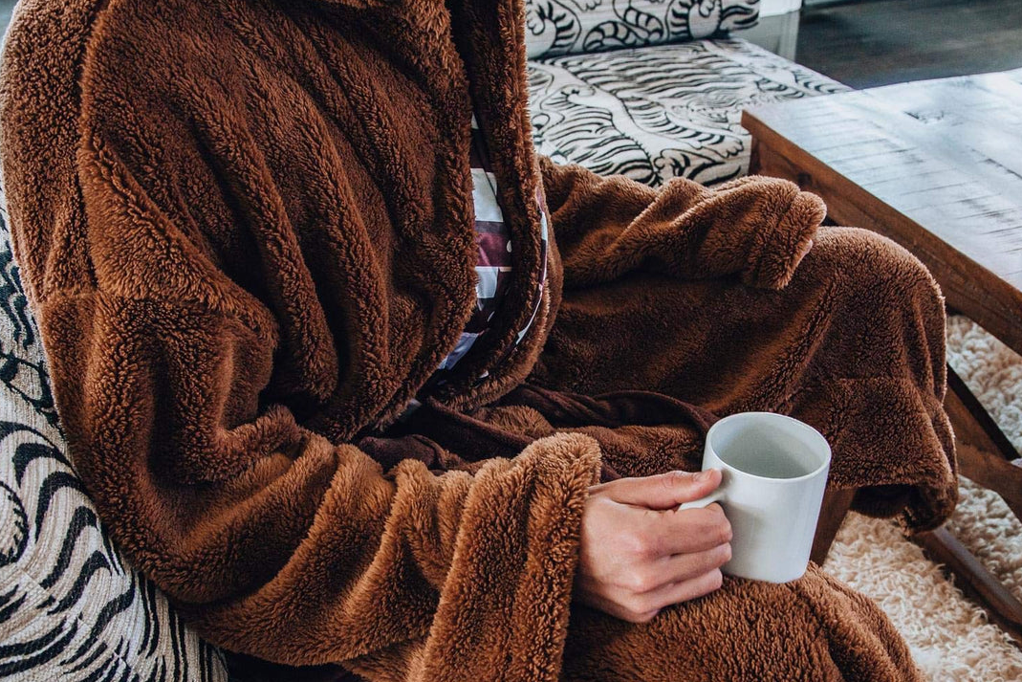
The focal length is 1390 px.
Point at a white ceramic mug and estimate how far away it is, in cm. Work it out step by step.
Position in the image: (767, 491)
Endpoints: (761, 413), (773, 581)
Size in the image = √((773 − 761)² + (581 − 413)²) = 168 px
Actual size ≈ 10.5 cm
Distance = focal length × actual size / size in the image = 1390 × 10.5 / 168 = 86.9 cm
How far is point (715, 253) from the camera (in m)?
1.190
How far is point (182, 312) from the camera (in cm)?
81.5
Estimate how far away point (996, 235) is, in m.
1.322
